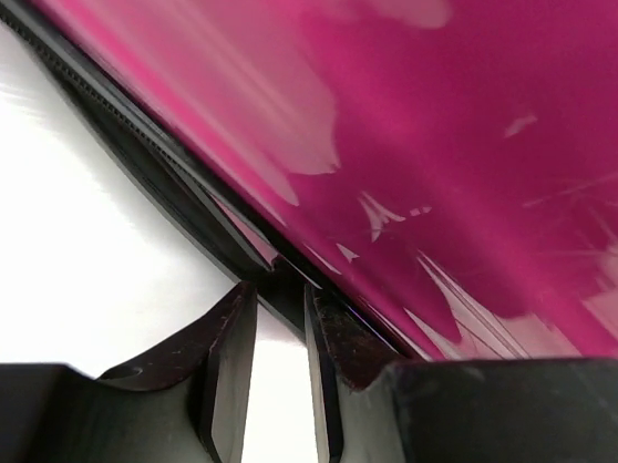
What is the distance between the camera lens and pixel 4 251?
0.643 feet

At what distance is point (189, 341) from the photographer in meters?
0.091

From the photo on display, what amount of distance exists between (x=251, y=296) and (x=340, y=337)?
4.9 cm

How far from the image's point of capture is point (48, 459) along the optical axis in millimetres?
33

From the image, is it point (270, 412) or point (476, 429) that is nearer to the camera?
point (476, 429)

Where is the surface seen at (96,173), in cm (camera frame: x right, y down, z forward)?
(-10.7, -2.9, 21.5)

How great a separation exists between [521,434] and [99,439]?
0.037 m

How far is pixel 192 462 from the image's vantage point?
0.061m

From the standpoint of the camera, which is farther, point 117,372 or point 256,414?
point 256,414

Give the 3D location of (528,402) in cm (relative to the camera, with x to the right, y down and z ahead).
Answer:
(1.6, 1.3, 3.2)

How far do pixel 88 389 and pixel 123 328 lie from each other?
0.643 feet

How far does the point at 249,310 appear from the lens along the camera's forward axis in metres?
0.129

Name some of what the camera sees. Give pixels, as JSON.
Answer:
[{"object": "pink shell", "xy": [461, 140]}]

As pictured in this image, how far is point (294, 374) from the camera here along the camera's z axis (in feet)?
0.835

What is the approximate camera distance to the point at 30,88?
0.205 metres

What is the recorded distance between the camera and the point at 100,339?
21.1cm

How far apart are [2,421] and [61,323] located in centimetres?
20.2

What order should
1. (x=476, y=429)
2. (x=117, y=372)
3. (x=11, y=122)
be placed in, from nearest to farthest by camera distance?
(x=476, y=429)
(x=117, y=372)
(x=11, y=122)
